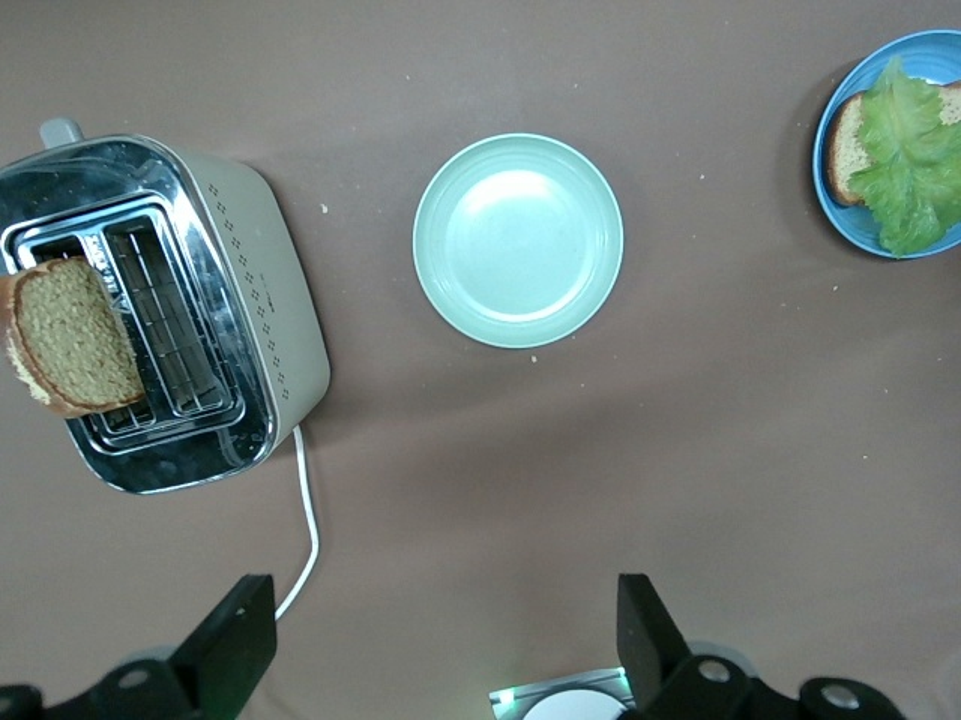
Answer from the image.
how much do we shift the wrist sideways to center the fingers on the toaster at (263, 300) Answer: left by 16.1 centimetres
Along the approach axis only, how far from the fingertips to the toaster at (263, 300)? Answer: 29.1 centimetres
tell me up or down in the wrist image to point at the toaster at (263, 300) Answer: up
